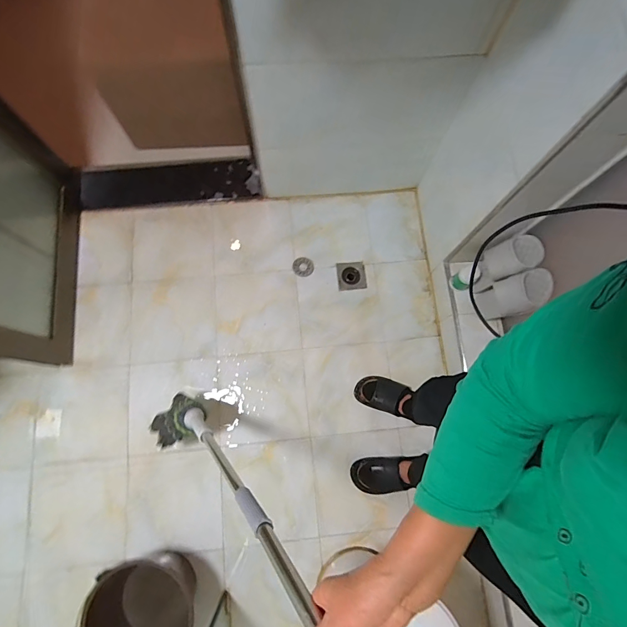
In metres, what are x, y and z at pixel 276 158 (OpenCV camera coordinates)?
(-0.123, -0.516, 1.218)

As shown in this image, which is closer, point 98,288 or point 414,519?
point 414,519

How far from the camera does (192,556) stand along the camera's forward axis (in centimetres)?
112.4

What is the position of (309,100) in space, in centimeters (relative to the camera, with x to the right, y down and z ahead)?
(-1.0, -58.2, 99.5)

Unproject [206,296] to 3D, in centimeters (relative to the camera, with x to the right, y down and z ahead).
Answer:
(-38.0, -6.0, 129.9)

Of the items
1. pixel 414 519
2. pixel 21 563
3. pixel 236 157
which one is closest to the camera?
pixel 414 519

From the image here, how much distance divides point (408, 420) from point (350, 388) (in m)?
0.214

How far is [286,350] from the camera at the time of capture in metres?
1.279

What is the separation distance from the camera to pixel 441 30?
815mm

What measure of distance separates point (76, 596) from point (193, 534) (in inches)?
13.47

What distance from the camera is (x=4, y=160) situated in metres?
1.128

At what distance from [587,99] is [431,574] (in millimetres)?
760

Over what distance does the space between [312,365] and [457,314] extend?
0.510m

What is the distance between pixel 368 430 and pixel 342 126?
97.2cm

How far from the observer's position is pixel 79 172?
138.8cm

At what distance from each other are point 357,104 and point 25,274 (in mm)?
1089

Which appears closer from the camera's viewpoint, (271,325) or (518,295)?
(518,295)

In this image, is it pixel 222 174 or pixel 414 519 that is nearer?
pixel 414 519

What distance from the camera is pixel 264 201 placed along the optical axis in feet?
4.574

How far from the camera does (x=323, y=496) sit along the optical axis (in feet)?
3.885

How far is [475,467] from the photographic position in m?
0.327

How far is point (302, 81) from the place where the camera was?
36.63 inches

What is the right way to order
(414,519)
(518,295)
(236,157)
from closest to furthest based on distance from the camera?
(414,519) < (518,295) < (236,157)
